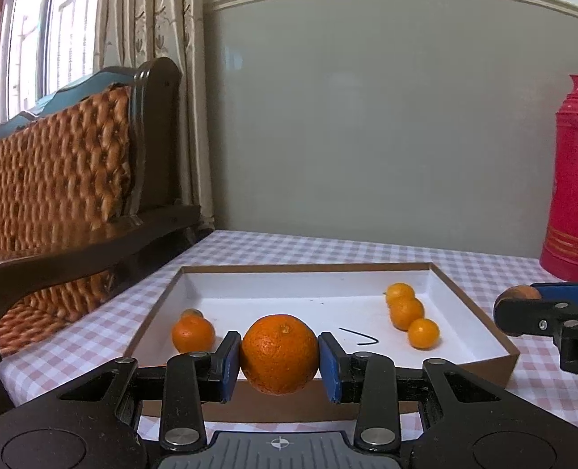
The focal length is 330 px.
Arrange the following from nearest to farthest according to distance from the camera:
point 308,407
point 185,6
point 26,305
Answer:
point 308,407, point 185,6, point 26,305

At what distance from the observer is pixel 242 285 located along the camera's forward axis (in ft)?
1.34

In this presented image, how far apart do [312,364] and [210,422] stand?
0.472 feet

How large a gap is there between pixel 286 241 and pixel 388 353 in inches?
14.60

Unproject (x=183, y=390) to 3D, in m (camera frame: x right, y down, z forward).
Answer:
(-0.027, 0.040, 0.076)

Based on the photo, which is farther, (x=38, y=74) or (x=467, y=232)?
(x=38, y=74)

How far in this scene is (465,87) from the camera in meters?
0.53

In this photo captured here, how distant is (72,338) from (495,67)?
0.81 metres

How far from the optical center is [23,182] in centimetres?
72.7

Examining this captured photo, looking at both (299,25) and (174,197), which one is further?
(174,197)

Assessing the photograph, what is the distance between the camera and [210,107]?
0.71 metres

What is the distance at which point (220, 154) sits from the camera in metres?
0.74

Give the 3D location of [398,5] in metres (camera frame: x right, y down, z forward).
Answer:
(0.219, -0.459, 0.523)

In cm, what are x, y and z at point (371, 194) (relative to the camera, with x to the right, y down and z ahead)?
(16.3, -8.2, 65.0)

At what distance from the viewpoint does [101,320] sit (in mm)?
357

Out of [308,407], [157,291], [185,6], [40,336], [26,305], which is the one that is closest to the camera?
[308,407]

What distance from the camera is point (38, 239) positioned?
2.181 ft

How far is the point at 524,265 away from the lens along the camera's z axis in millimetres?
498

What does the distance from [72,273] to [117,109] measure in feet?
1.23

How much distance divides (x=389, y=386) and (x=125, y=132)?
0.66m

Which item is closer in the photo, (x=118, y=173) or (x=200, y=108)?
(x=118, y=173)

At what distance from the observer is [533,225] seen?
1.784ft

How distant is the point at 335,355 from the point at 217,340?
0.24 metres
